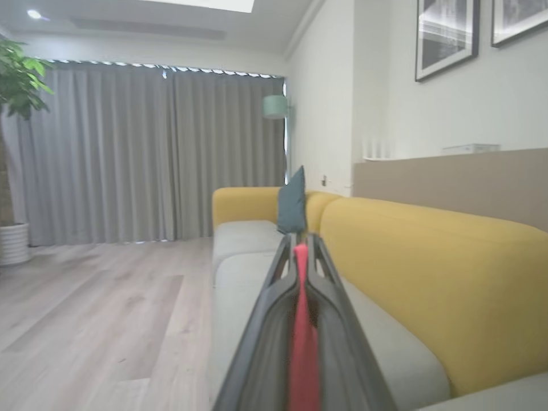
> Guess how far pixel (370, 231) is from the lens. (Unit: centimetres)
Approx. 109.6 centimetres
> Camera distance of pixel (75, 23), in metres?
Approx. 3.140 metres
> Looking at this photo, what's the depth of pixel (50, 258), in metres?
Approx. 2.902 metres
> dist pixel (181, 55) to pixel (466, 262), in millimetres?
Approx. 3838 millimetres
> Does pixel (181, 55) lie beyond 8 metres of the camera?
No
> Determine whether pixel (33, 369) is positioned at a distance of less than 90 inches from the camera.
Yes
